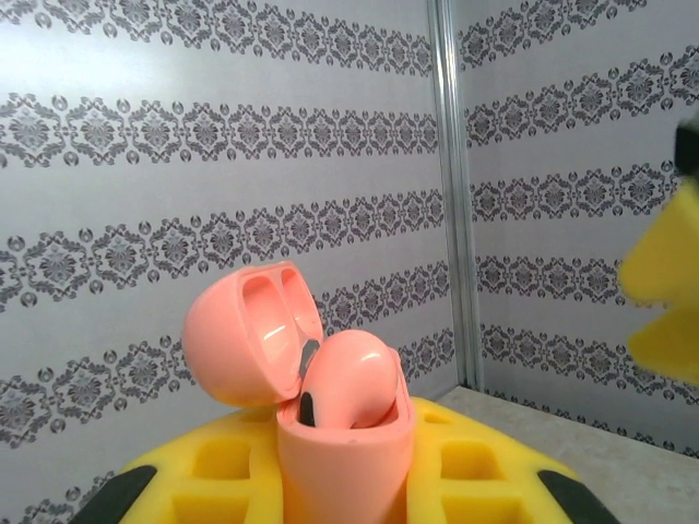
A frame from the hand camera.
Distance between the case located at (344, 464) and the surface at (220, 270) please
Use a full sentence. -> The direct distance between the case located at (344, 464) and the surface at (220, 270) works out to 51.1 centimetres.
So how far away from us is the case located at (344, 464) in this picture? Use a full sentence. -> Measured from the camera, the case located at (344, 464) is 5.7 centimetres away.
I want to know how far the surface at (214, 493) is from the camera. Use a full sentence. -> From where the picture was taken, the surface at (214, 493) is about 5.9 centimetres away.
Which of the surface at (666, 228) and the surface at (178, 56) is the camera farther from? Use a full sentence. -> Of the surface at (666, 228) and the surface at (178, 56), the more distant from the viewpoint is the surface at (178, 56).
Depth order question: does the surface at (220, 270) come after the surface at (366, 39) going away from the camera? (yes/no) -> no
